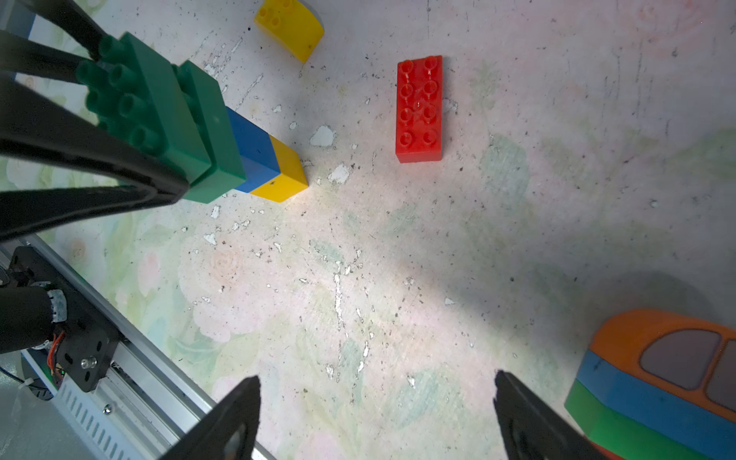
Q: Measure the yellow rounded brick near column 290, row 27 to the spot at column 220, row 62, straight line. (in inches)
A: 3.7 inches
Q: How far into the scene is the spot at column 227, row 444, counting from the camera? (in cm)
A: 7.6 centimeters
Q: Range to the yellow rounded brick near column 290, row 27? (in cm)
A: 21.5 centimeters
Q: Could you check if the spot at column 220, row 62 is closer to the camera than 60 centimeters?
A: yes
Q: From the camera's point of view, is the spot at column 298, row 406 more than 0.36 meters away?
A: no
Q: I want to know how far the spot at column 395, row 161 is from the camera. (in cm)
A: 20.4 centimeters
